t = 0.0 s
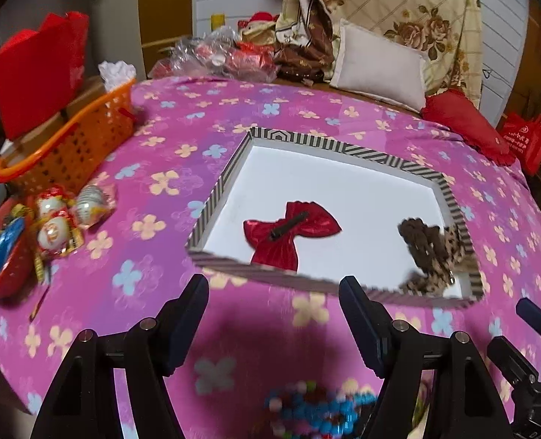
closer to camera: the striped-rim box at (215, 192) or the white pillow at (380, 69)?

striped-rim box

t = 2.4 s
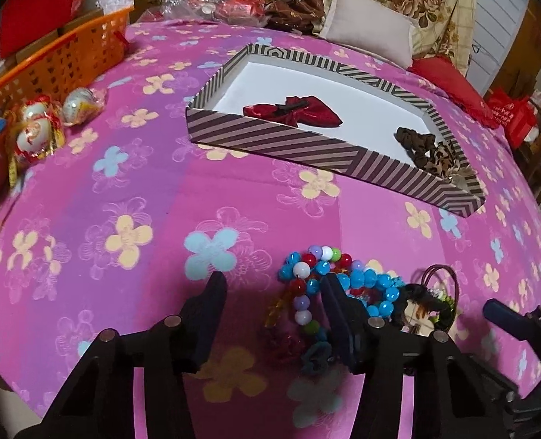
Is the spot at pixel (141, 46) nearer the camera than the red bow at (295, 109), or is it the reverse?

red bow at (295, 109)

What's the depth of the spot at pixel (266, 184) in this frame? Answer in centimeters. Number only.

18

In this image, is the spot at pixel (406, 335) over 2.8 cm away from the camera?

Yes

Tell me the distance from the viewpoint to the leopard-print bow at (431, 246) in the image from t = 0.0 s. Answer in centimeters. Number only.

23

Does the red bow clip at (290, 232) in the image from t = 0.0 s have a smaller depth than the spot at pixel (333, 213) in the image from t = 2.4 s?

No

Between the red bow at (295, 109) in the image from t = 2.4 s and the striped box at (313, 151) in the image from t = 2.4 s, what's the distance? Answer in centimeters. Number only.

7

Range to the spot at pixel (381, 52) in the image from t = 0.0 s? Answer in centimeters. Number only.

68

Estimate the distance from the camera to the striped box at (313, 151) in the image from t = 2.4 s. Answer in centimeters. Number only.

18

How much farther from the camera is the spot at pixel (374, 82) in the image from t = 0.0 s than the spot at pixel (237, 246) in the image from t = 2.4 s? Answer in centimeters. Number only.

54

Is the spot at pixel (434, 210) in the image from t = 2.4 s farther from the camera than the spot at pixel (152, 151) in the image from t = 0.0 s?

No

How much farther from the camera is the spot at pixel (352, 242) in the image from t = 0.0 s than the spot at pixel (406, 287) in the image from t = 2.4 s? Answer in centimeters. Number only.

12

